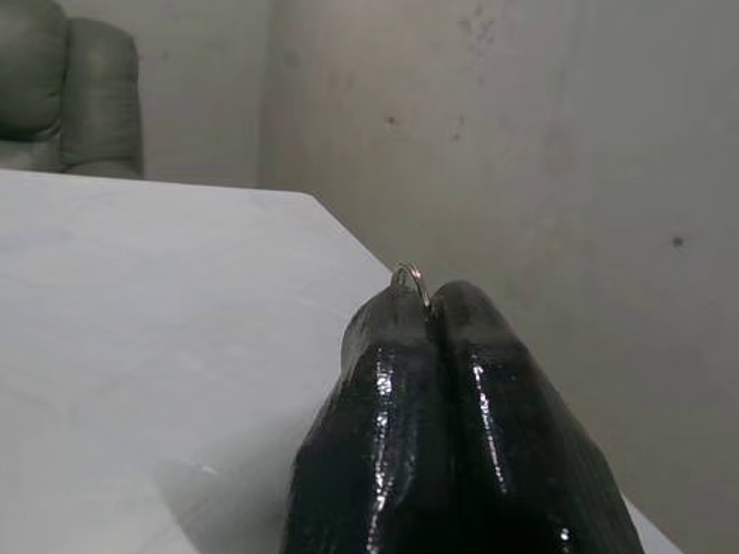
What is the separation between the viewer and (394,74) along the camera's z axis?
0.928 meters

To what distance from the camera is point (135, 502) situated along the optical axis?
0.278 meters

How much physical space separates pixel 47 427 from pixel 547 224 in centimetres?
48.5

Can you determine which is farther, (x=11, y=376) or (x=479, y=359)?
(x=11, y=376)

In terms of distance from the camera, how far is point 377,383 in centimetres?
6.6

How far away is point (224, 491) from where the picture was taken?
0.959 feet

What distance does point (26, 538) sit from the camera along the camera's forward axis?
0.252m

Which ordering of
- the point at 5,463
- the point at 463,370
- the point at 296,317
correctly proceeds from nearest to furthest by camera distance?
the point at 463,370 < the point at 5,463 < the point at 296,317

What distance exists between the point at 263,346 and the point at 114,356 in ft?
0.322

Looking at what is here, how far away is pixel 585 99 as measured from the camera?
0.576 meters

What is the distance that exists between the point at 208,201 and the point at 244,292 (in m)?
0.363

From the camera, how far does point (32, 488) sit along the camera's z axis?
0.278 metres

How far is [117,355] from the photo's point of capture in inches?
15.55

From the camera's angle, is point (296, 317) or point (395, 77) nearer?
point (296, 317)

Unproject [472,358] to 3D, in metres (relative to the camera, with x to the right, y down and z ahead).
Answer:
(0.012, 0.009, 0.070)

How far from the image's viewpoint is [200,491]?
29.0 centimetres

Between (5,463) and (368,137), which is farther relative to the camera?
(368,137)

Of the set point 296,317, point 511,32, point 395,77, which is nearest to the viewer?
point 296,317

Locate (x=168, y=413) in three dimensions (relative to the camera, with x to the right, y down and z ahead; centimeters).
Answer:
(-11.3, 7.7, 34.5)

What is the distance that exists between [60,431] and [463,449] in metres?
0.311

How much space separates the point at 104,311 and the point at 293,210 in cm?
39.3

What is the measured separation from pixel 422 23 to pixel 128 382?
0.678m

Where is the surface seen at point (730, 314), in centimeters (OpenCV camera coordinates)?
(25.6, 2.7, 42.8)
